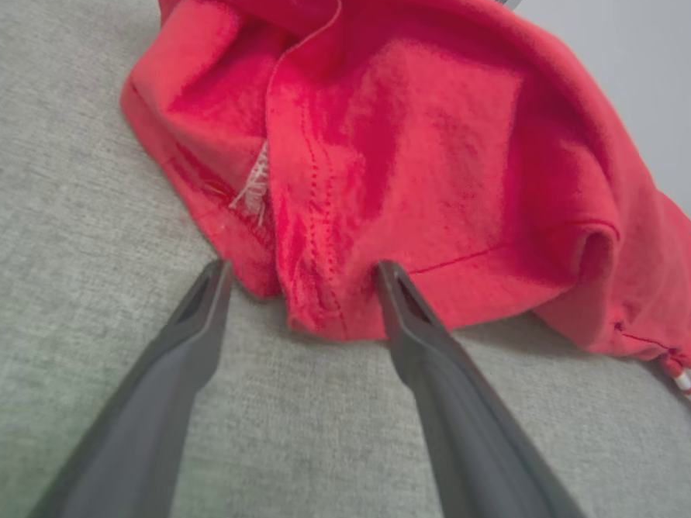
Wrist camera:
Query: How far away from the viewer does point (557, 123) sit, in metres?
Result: Around 0.11 m.
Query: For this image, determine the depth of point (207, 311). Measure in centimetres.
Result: Roughly 8 cm.
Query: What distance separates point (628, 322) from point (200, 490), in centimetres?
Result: Close to 17 cm.
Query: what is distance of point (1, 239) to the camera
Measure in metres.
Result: About 0.09 m.
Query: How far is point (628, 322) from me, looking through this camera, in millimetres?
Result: Somewhere near 162 mm.
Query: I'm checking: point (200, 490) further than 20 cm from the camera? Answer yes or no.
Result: No.
